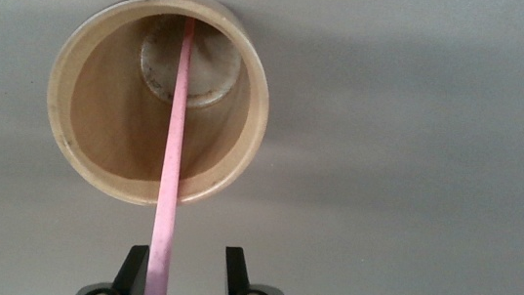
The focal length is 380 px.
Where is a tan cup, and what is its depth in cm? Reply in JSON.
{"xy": [95, 110], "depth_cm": 16.9}
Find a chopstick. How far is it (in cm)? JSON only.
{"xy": [171, 179], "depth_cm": 15.1}
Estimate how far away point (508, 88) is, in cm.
25.7
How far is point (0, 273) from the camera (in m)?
0.330
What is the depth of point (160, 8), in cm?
13.1
